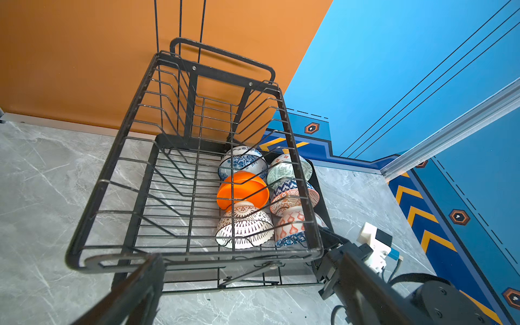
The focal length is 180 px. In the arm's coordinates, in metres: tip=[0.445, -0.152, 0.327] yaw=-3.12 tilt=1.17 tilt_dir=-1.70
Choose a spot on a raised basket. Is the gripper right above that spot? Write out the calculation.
Raised basket: at (219, 72)
Going straight down, the gripper lands at: (190, 301)
Gap right in the picture: about -0.034 m, after correcting for the viewing angle (in raw pixels, the point is right of the landing spot)
Gap up in the picture: about 0.274 m
Picture right, in the arm's axes = (cos(yaw), sin(yaw)) = (cos(-3.12), sin(-3.12)) = (-1.000, -0.022)
Picture up, in the arm's axes = (-sin(yaw), cos(yaw)) = (0.022, -1.000)
Move = gap right * picture right + gap up * picture up = -0.034 * (-1.000, -0.022) + 0.274 * (0.022, -1.000) = (0.040, -0.273) m
New position = tip + move = (0.445, -0.152) + (0.040, -0.273) = (0.485, -0.425) m
Length of the move = sqrt(0.040^2 + (-0.273)^2) = 0.276 m
Lined up (within 0.02 m)? 0.276 >= 0.02, so no
